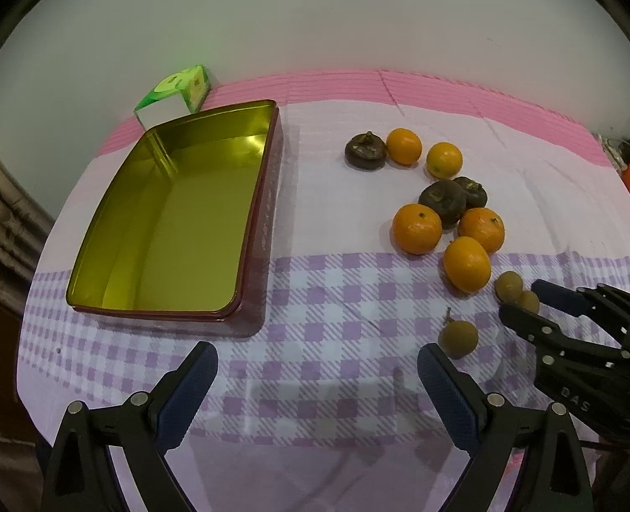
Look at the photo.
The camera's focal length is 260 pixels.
distance from camera to the surface at <229, 377>?
~6.1 inches.
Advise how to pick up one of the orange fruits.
Close the jaws gently around its middle so the skin isn't bruised or punctured.
From where this photo was taken, how far away is the surface at <510, 438>?
~1.7 inches.
Would you say the open gold-lined toffee tin located at <168, 222> is behind the surface at <103, 178>, depth-wise, from the camera's view? Yes or no?
No.
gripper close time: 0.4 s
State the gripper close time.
0.4 s
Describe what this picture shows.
Black robot grippers reach over a table with a pink, white and purple checked cloth, which holds an open gold-lined tin, a green and white box, and a scatter of orange, dark brown and olive-coloured fruits.
